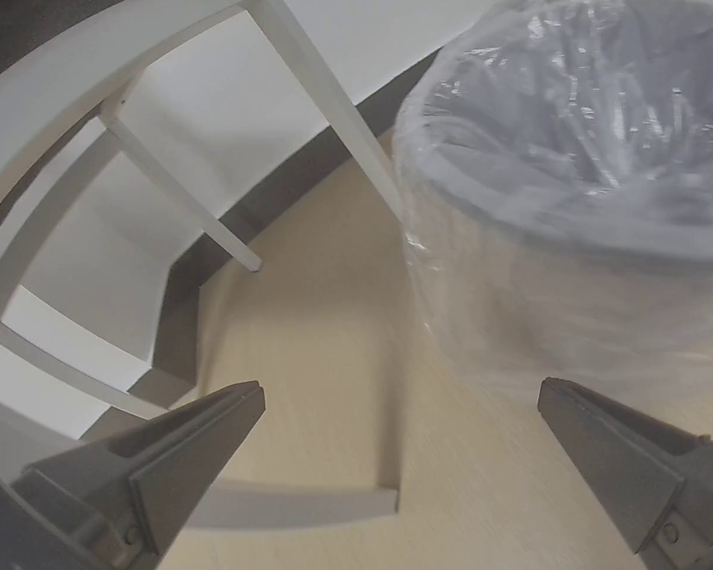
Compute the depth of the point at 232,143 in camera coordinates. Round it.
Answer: About 23 inches.
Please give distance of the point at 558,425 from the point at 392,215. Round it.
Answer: About 18 inches.
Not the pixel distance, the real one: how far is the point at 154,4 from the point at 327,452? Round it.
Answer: About 17 inches.
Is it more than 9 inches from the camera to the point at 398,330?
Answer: Yes.
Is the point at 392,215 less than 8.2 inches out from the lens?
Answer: No.
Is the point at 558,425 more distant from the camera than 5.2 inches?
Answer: No.
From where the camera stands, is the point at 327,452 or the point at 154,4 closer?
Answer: The point at 154,4.
